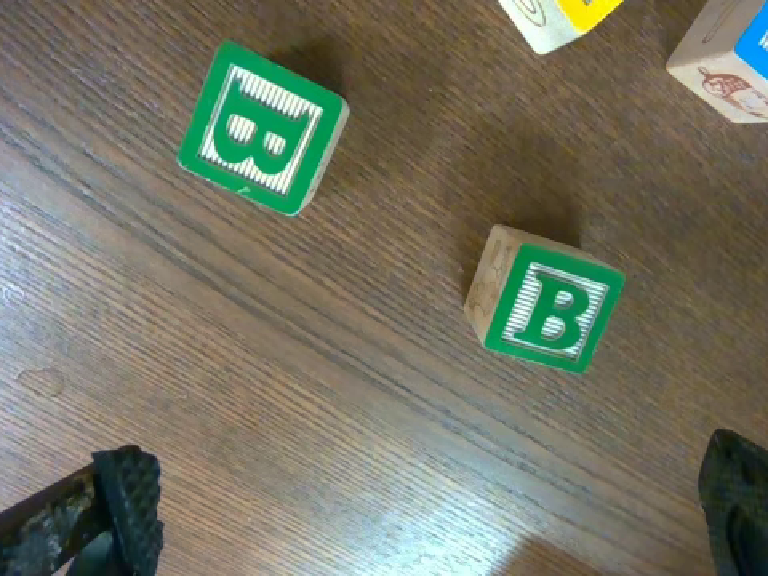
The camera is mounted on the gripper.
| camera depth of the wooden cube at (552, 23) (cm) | 12.6 |
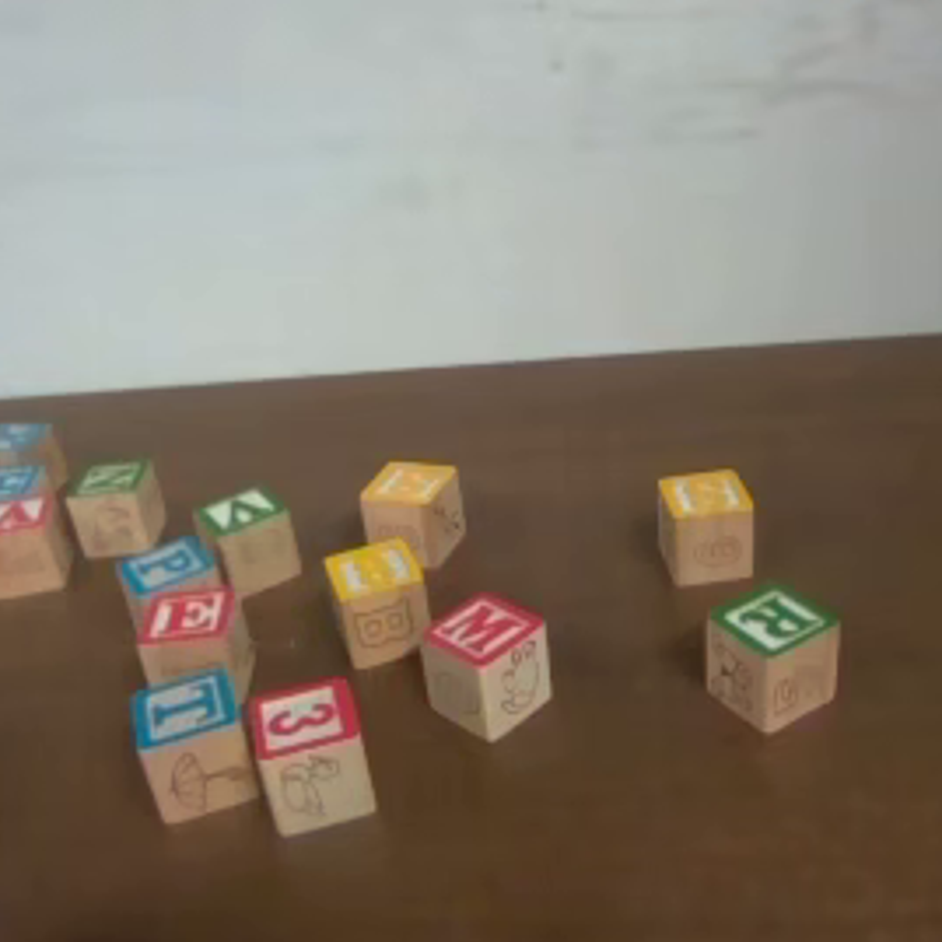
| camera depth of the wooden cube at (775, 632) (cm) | 35.0 |
